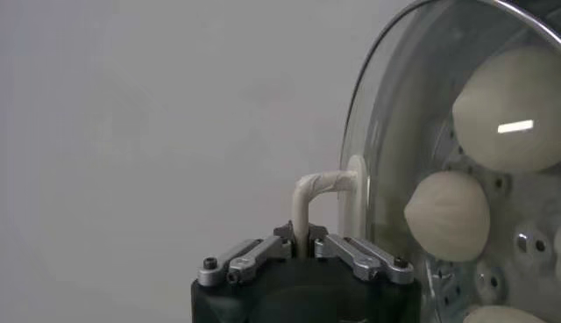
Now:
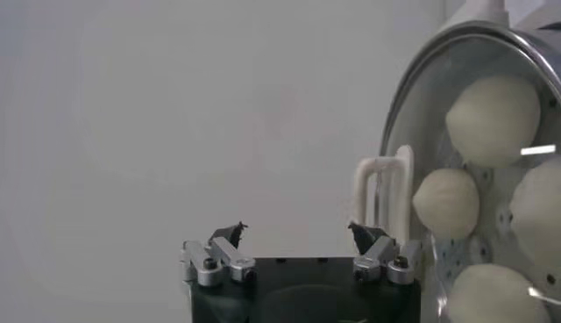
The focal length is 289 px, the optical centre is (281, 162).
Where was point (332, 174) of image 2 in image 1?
[312, 167]
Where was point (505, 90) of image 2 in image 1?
[540, 67]
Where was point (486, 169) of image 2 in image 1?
[500, 176]
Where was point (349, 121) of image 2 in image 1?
[333, 107]
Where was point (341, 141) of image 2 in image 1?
[323, 130]
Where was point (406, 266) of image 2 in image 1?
on the gripper
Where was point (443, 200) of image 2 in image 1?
[442, 213]
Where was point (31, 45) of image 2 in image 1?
out of view
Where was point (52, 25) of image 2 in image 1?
out of view
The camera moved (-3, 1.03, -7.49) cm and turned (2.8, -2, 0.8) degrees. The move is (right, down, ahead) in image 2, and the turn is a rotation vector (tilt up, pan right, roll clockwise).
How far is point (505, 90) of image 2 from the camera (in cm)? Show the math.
In image 1: (540, 67)
Lens distortion: small
With the camera's turn undone = (540, 67) rotated by (-2.8, 2, -0.8) degrees = (553, 76)
Parallax in x = 553 - 505 = 48 px
Pixels from centre = 553 - 281 = 272 px
Depth = (focal length * move right - pixels from centre * move ahead) / parallax = (289 * (-3) - 272 * (-7.49)) / 48 = (-867 - (-2037.28)) / 48 = 1170.28 / 48 = 24.4 cm
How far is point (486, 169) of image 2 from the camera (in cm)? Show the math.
In image 1: (500, 176)
Lens distortion: small
With the camera's turn undone = (500, 176) rotated by (-2.8, 2, -0.8) degrees = (517, 188)
Parallax in x = 517 - 486 = 31 px
Pixels from centre = 517 - 281 = 236 px
Depth = (focal length * move right - pixels from centre * move ahead) / parallax = (289 * (-3) - 236 * (-7.49)) / 31 = (-867 - (-1767.64)) / 31 = 900.64 / 31 = 29.1 cm
